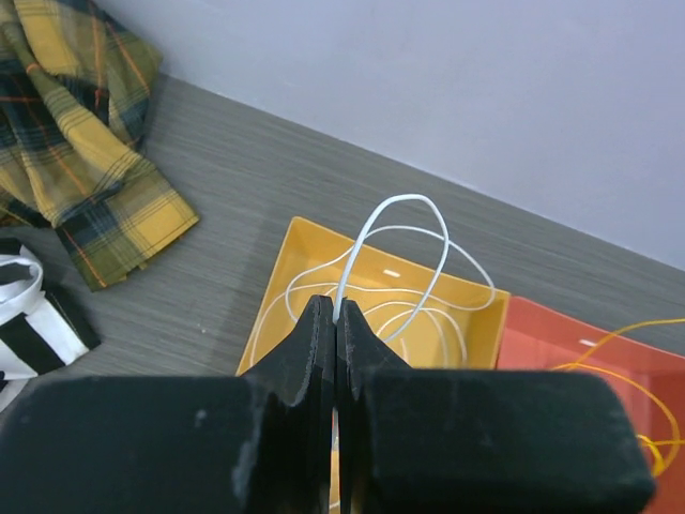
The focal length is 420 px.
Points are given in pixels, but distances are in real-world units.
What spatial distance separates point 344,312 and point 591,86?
0.28 metres

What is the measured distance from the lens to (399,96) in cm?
36.1

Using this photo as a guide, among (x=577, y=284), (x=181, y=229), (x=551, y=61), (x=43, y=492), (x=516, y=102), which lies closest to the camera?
(x=43, y=492)

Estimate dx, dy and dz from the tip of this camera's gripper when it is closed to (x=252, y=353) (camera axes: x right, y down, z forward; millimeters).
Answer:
(-69, 56, 181)

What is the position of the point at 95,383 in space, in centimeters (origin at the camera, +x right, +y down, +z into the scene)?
(-2.0, 1.0, 3.4)

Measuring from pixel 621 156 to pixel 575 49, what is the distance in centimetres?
11.5

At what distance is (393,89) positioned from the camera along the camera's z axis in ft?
1.17

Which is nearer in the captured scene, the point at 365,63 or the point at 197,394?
the point at 197,394

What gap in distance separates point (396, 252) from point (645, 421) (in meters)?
0.28

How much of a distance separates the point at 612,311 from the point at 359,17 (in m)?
0.36

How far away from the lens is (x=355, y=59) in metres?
0.34

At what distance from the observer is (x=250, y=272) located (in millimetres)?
368

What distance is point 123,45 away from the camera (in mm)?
354

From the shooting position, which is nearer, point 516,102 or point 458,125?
point 516,102

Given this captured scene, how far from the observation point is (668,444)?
1.165 feet

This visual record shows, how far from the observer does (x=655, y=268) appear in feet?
1.47

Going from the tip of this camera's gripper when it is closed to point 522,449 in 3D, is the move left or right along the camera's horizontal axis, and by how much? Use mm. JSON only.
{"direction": "right", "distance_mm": 17}

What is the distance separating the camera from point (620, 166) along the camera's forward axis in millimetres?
356

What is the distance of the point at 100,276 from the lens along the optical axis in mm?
320

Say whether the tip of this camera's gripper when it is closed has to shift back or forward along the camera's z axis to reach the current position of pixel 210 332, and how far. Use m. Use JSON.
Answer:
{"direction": "forward", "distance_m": 0.195}

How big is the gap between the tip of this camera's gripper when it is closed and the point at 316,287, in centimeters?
22.3

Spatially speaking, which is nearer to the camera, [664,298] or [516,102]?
[516,102]

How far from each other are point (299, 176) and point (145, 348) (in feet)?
0.67

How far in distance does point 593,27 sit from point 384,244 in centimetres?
22.5

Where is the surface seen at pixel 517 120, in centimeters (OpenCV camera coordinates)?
(14.4, -11.5, 34.6)

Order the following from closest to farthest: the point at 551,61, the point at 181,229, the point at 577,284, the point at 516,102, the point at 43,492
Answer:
1. the point at 43,492
2. the point at 551,61
3. the point at 516,102
4. the point at 181,229
5. the point at 577,284

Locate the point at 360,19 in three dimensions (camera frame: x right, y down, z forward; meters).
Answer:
(0.012, -0.176, 0.307)
